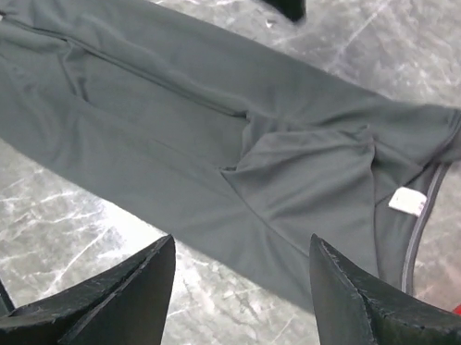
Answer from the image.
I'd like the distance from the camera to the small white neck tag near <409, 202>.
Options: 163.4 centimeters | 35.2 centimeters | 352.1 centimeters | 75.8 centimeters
35.2 centimeters
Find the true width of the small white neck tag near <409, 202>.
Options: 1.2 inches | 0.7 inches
1.2 inches
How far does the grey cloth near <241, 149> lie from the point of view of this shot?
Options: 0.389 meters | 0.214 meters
0.389 meters
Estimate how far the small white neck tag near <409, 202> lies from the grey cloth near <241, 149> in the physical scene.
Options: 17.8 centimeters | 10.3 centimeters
17.8 centimeters
